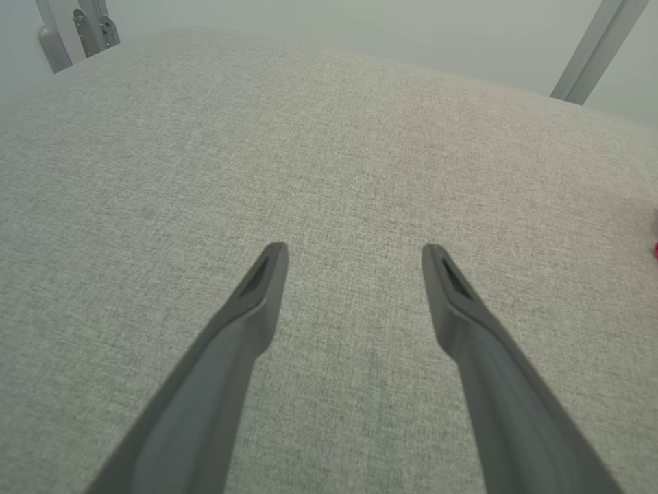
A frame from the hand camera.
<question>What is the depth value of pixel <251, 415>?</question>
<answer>13 centimetres.</answer>
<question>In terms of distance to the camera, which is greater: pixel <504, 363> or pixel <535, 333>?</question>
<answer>Pixel <535, 333>.</answer>
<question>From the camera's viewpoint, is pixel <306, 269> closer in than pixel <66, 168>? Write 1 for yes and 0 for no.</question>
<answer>1</answer>
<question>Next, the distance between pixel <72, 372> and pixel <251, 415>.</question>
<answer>7 centimetres.</answer>
